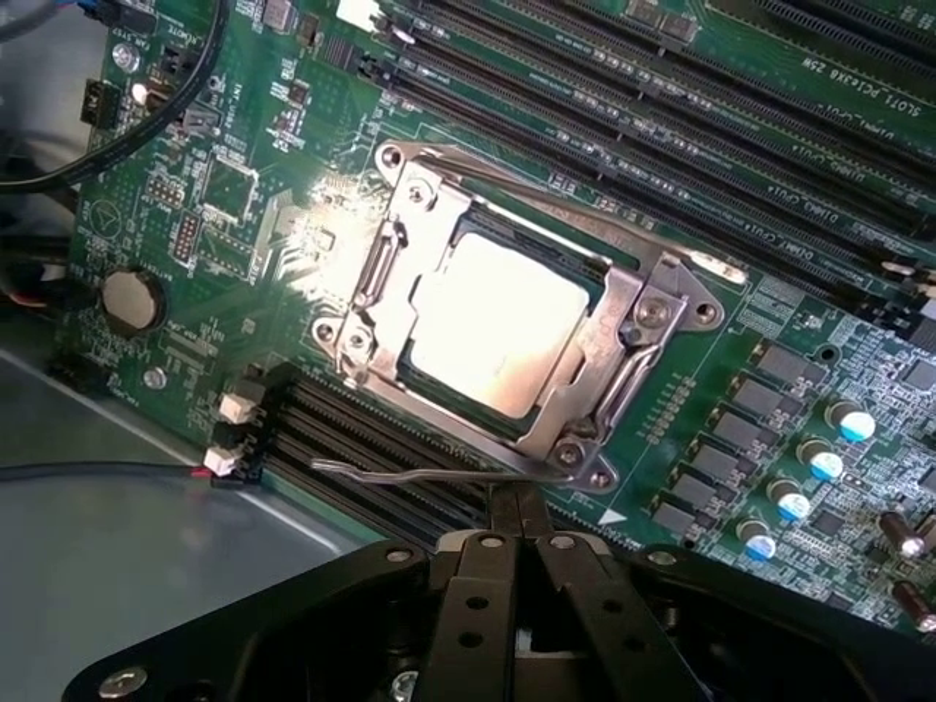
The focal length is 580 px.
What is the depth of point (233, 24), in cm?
16.1
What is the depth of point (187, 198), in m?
0.18
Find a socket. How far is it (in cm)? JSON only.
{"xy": [653, 310], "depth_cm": 15.0}
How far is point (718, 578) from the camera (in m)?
0.10
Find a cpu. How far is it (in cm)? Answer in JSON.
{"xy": [499, 329], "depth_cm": 15.9}
